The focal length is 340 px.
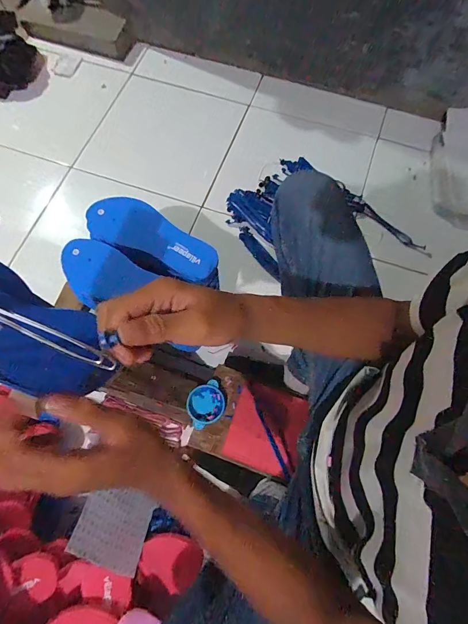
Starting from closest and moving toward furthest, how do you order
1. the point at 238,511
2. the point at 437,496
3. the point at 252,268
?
the point at 437,496
the point at 238,511
the point at 252,268

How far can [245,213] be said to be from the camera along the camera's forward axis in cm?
83.2

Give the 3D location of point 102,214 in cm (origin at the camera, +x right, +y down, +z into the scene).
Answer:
(-22.5, -16.6, 57.6)

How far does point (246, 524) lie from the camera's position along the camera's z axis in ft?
1.823

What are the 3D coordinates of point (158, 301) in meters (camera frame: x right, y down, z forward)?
(-0.058, -0.008, 0.262)

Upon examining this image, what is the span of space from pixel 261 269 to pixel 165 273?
336mm

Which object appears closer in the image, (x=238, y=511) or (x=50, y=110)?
(x=238, y=511)

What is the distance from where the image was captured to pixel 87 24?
3.364 feet

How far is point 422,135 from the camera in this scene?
923mm

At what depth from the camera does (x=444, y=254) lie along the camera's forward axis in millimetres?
819

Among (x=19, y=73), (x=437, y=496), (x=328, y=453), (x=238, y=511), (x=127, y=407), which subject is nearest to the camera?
(x=437, y=496)

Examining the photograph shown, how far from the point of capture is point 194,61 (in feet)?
3.388

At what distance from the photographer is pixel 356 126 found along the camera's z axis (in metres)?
0.968

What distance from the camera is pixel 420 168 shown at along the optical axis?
0.919 meters

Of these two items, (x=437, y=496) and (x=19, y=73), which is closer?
(x=437, y=496)

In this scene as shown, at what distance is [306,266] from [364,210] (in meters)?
0.209

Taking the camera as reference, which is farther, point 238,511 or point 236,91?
point 236,91

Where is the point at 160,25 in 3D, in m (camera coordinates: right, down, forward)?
(-0.219, -0.851, 1.001)

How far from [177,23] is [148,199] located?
531 millimetres

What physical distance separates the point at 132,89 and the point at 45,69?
0.257m

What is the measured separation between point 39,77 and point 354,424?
1.239 meters

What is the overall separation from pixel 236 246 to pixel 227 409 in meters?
0.401

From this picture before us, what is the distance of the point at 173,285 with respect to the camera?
0.272 m
